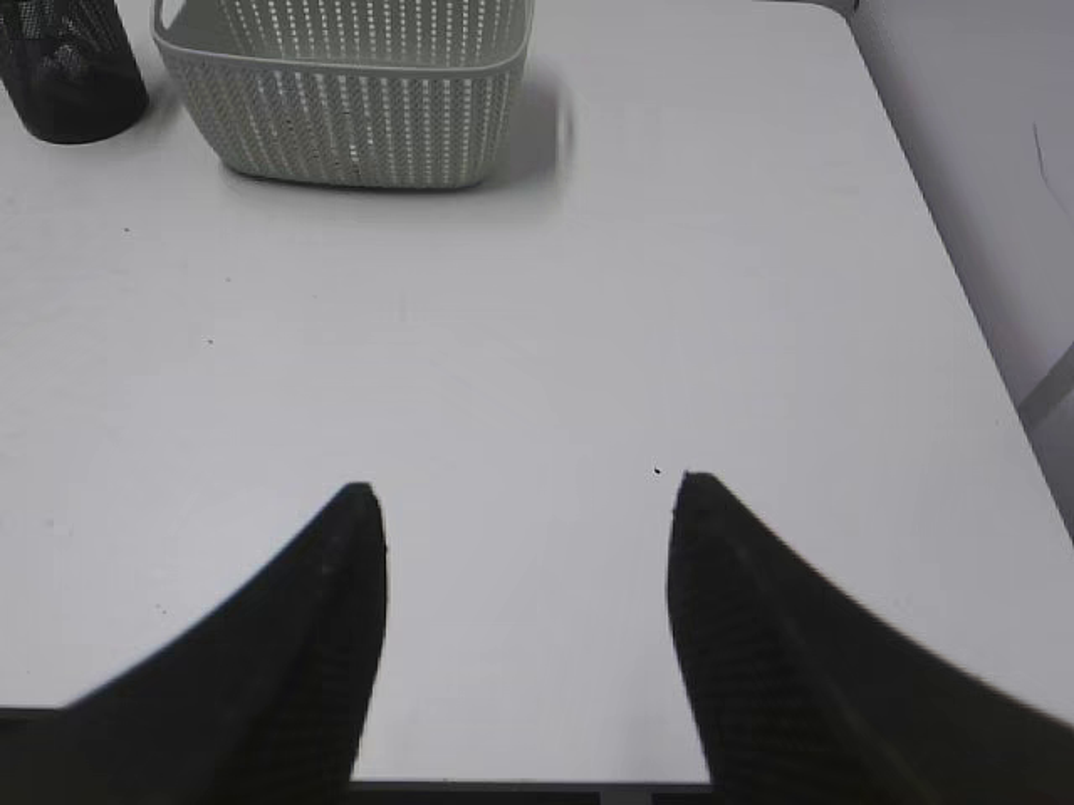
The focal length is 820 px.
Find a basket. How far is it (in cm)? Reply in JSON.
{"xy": [359, 93], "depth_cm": 43.8}
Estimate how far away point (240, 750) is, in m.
0.063
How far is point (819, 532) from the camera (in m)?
0.374
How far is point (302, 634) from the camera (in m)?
0.080
